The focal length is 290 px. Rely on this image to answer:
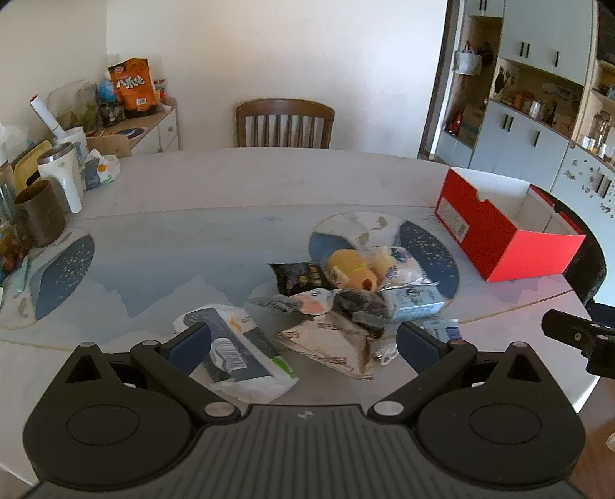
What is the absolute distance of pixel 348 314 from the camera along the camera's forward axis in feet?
0.953

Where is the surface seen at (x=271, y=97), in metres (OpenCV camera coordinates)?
(-0.152, -0.743, 1.196)

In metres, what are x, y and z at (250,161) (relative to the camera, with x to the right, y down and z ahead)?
(-0.130, -0.230, 0.665)

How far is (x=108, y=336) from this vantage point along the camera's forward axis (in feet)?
0.905

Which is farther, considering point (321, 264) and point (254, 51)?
point (254, 51)

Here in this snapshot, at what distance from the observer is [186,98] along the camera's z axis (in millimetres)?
1111

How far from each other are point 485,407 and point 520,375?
0.110 feet

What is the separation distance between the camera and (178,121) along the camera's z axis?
1173 millimetres

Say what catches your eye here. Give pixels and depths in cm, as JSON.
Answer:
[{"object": "black snack packet", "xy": [298, 277], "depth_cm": 34.0}, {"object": "white jug", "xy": [63, 175], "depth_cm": 38.8}, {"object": "white tissue pack", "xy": [238, 355], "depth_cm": 21.9}, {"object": "wooden chair", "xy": [285, 123], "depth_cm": 127.7}, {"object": "silver foil pouch", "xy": [333, 344], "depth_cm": 25.7}, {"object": "light blue carton", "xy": [415, 303], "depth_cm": 32.1}]

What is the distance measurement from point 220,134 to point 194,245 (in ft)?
3.460

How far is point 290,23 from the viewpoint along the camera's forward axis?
96.2 centimetres

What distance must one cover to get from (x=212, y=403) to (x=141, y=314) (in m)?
0.307

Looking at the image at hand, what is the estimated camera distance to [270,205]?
51.8 cm

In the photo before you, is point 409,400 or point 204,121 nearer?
point 409,400

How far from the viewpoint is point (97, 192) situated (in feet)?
1.711

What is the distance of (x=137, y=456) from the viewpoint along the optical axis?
0.125ft

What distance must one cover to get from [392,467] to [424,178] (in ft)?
2.507

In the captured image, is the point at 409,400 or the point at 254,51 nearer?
the point at 409,400
